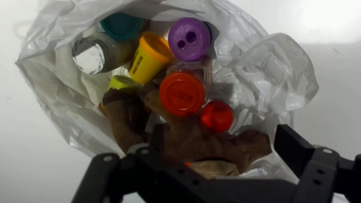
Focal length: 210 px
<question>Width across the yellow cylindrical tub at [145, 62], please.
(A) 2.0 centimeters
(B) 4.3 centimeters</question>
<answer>(B)</answer>
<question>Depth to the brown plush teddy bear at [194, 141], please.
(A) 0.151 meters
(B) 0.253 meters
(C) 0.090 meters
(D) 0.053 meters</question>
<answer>(B)</answer>
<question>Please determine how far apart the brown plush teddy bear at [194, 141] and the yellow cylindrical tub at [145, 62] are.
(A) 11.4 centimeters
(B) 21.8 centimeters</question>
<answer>(A)</answer>
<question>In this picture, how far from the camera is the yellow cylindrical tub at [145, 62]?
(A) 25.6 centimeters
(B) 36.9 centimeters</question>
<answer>(A)</answer>
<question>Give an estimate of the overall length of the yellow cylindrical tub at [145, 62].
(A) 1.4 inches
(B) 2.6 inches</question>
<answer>(B)</answer>
